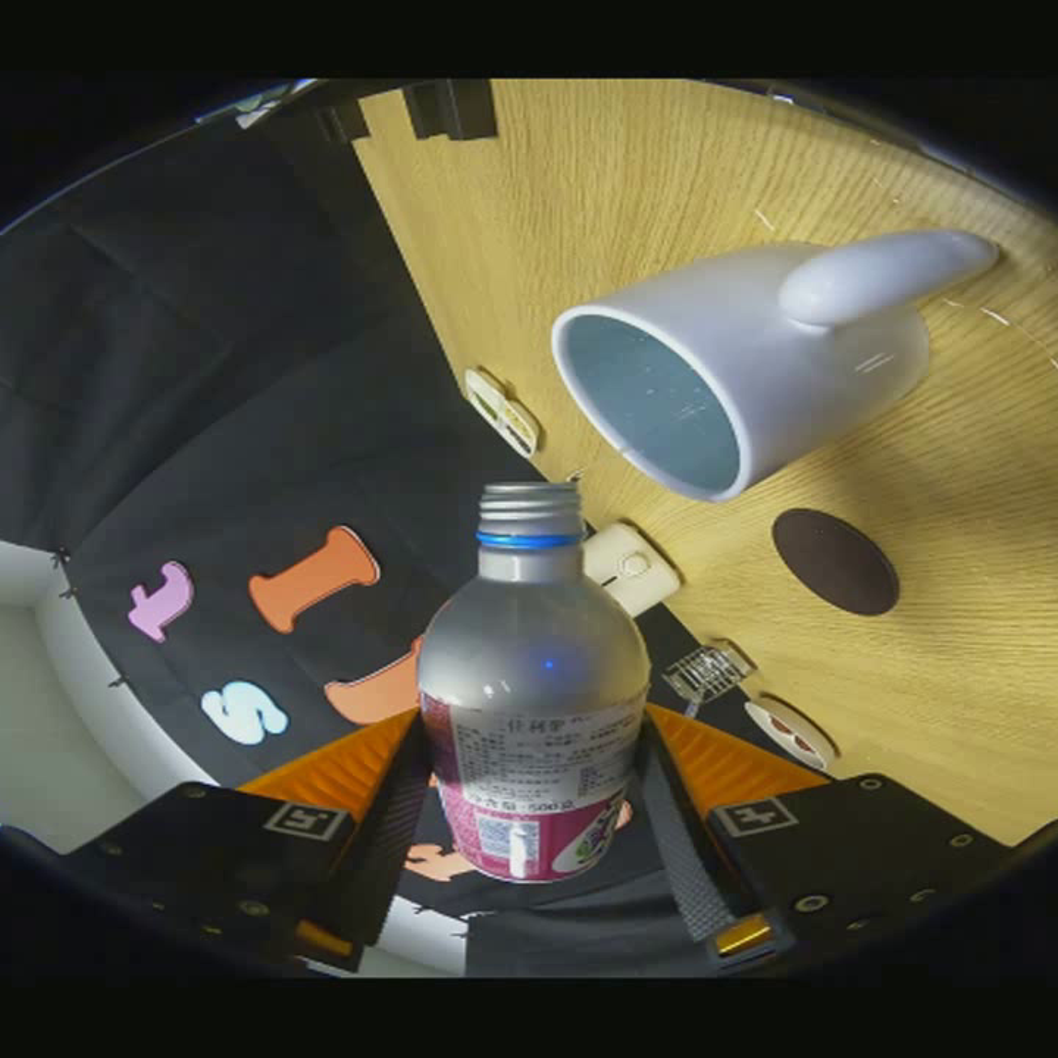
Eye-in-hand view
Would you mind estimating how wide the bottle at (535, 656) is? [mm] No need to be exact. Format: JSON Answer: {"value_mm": 58}
